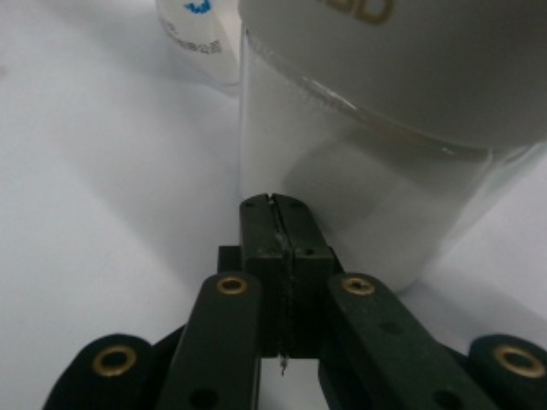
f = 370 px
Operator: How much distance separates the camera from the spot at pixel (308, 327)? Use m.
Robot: 0.078 meters
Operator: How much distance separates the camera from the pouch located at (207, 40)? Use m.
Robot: 0.157 meters
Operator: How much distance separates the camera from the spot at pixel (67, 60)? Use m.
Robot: 0.178 meters
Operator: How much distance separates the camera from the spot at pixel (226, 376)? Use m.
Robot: 0.050 meters
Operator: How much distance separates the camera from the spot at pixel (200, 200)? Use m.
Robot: 0.137 meters
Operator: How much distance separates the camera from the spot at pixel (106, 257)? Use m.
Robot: 0.120 meters
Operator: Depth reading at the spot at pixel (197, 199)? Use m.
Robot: 0.137 meters
